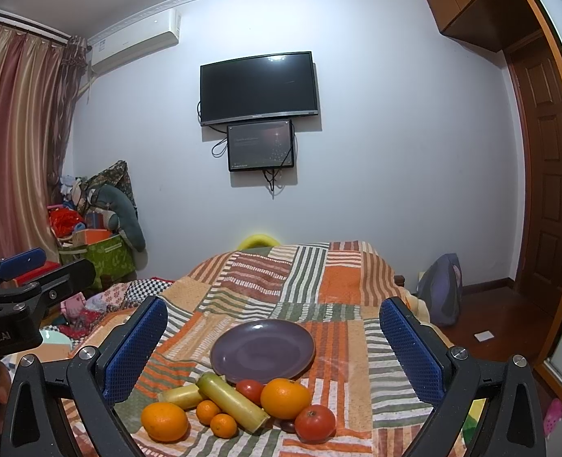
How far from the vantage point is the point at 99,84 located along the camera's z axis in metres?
1.473

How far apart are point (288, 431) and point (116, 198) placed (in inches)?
68.55

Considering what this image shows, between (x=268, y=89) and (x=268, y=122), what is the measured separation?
0.216 m

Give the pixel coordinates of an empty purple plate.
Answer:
(262, 344)

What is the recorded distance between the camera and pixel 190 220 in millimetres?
1614

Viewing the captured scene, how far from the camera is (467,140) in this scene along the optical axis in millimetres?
1335

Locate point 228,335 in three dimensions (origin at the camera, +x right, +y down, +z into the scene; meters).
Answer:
(-0.106, 0.219, 0.474)

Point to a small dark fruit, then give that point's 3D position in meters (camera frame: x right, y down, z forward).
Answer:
[287, 425], at (0.011, 0.251, 0.250)

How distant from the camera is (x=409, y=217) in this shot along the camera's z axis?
1.482m

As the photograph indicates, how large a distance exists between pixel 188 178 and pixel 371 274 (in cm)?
130.3

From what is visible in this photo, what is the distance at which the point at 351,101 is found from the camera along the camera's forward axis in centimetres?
137.9

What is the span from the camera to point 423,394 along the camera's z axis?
0.063m

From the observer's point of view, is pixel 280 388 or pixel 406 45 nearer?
pixel 280 388

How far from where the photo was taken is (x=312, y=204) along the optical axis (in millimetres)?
1524

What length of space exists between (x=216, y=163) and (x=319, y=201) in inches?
27.26

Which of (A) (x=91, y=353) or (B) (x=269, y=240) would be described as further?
(B) (x=269, y=240)

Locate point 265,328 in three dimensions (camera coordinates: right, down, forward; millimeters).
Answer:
(-31, 209, 498)

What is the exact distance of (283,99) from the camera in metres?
1.352

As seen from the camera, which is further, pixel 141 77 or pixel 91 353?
pixel 141 77
